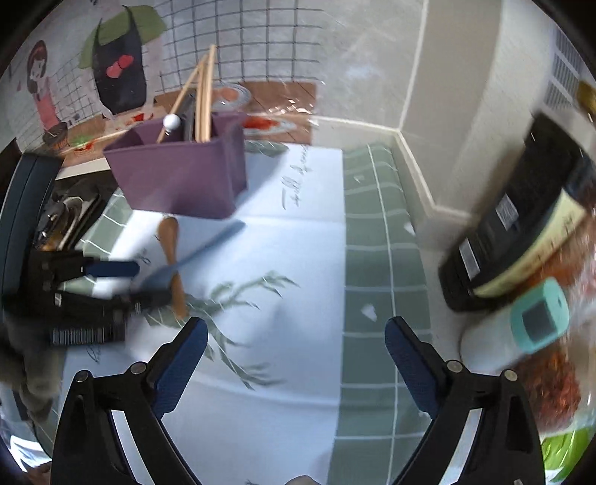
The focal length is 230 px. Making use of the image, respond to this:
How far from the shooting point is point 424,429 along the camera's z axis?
0.117 m

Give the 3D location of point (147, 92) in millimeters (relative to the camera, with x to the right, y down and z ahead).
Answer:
(-289, -297, 305)

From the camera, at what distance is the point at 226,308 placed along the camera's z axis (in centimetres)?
20.1

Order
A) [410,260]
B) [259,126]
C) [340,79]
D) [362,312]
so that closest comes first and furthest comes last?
[362,312], [410,260], [340,79], [259,126]

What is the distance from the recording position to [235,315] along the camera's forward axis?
198 millimetres

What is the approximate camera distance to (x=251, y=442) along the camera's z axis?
0.412 feet

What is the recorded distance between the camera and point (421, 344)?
7.4 centimetres

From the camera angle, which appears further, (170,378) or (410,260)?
(410,260)

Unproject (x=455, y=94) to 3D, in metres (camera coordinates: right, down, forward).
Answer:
(0.162, -0.155, 0.158)

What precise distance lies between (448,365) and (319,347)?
5.29 inches

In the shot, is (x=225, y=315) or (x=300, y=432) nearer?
(x=300, y=432)

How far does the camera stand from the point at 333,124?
345mm

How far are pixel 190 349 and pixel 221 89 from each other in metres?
0.395

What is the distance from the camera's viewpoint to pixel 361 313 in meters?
0.200

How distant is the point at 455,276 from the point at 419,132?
0.651 feet

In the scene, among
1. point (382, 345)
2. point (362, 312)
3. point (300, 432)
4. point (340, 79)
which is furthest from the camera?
point (340, 79)

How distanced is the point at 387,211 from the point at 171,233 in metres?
0.261

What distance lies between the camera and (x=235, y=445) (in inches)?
4.84

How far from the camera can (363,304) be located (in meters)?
0.206

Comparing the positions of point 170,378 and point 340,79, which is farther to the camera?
point 340,79

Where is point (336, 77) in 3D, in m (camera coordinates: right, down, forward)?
(0.060, -0.256, 0.287)

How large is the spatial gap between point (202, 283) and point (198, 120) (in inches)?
7.48

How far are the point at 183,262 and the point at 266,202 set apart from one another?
127 millimetres
